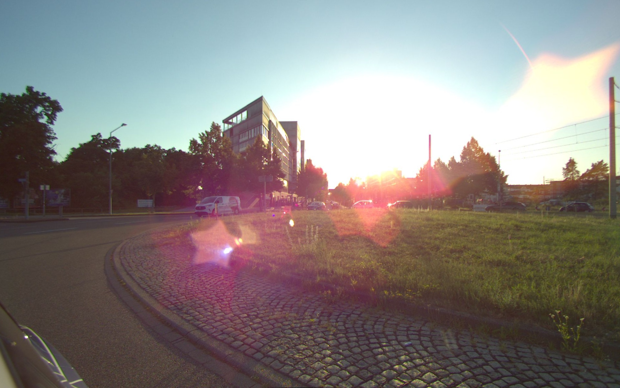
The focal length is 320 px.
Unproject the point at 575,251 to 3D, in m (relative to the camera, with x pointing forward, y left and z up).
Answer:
(6.51, -5.47, -1.15)

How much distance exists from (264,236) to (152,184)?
127 feet

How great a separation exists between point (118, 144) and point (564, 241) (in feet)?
263

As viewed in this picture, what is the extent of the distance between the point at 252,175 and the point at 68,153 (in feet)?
123

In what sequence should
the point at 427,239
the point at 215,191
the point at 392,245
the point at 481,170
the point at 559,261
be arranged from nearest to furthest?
the point at 559,261
the point at 392,245
the point at 427,239
the point at 215,191
the point at 481,170

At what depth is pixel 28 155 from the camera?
3793 centimetres

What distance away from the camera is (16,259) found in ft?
27.1

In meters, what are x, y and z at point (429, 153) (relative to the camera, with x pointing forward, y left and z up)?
(36.60, -14.13, 4.30)

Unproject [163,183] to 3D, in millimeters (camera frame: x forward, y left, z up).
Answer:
(41925, 18402, 1243)

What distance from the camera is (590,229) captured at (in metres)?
10.4

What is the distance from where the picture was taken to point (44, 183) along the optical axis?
43.1 meters

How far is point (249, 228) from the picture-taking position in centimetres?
1364

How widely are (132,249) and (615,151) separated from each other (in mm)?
26036

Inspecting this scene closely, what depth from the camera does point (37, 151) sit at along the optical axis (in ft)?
126

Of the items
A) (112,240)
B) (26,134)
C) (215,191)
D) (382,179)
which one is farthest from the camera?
(382,179)

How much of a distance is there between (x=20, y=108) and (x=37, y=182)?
359 inches

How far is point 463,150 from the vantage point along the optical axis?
70.3 metres

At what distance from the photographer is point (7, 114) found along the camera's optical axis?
38.4 m

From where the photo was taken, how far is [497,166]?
65.0 meters

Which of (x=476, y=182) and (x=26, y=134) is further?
(x=476, y=182)

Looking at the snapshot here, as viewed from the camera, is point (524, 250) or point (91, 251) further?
point (91, 251)

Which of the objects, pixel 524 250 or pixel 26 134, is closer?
pixel 524 250

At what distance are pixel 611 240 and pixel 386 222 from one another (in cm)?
739
